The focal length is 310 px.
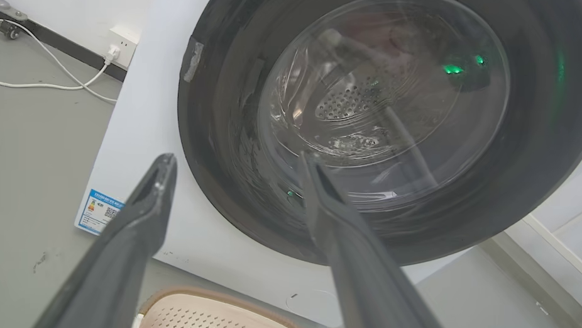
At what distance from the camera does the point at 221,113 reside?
1.232 ft

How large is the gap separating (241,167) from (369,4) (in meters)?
0.25

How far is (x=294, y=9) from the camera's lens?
0.32m

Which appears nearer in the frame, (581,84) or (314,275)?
(581,84)

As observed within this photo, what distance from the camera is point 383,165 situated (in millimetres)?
509

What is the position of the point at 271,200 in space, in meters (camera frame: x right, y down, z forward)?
(-0.030, 0.053, 0.466)

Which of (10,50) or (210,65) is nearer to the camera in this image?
(210,65)

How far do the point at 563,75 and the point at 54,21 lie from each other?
1.23 m

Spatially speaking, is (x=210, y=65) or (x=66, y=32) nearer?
(x=210, y=65)

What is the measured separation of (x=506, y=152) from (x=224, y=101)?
1.196 ft

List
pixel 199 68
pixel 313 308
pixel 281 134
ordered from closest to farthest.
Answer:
pixel 199 68 < pixel 281 134 < pixel 313 308

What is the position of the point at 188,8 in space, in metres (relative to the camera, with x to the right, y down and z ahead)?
(-0.111, -0.171, 0.317)

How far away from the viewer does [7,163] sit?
57.3cm

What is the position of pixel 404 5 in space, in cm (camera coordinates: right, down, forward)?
(12.3, -17.3, 34.3)

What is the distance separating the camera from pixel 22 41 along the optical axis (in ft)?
2.77

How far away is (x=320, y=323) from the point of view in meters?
0.77

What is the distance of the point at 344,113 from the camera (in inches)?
18.33

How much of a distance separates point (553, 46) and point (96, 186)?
0.63 m

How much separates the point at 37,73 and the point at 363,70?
932 mm

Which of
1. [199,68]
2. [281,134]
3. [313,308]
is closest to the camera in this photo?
[199,68]

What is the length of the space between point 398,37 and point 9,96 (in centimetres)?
90.8

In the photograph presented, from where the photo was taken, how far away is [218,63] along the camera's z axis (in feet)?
1.10

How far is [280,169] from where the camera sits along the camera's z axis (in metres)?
0.47
